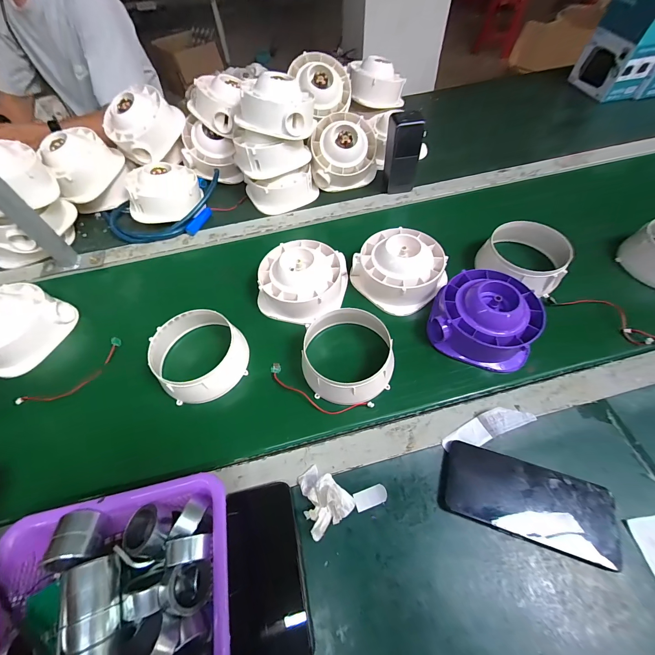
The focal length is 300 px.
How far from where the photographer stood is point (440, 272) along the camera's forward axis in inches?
18.15

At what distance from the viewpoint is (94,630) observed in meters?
0.23

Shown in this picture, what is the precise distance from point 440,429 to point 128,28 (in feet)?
3.53

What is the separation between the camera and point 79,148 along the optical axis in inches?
21.83

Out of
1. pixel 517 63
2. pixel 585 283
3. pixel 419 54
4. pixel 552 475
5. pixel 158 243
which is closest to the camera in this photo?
pixel 552 475

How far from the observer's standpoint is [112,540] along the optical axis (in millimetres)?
274

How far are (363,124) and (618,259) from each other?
51.3cm

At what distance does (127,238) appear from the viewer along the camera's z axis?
59.8 cm

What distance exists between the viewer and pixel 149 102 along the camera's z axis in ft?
1.86

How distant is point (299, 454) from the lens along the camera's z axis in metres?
0.37

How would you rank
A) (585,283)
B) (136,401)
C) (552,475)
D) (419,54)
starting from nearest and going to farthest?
(552,475)
(136,401)
(585,283)
(419,54)

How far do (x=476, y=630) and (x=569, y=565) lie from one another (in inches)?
4.29

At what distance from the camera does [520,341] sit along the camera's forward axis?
0.39 meters

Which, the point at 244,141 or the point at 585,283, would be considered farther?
the point at 585,283

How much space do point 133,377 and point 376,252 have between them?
46.7 centimetres

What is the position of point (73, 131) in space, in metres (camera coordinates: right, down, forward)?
(-0.483, -0.373, 0.575)

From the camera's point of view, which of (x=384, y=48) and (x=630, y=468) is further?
(x=384, y=48)

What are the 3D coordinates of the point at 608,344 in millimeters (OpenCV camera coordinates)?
(439, 27, 472)

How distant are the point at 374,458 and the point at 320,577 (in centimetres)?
12.6

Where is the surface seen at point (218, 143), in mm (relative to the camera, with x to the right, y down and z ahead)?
(-218, -368, 604)

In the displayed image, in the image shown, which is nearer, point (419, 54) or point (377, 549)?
point (377, 549)

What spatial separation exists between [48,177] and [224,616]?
69.6 cm

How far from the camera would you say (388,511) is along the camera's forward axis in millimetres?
327
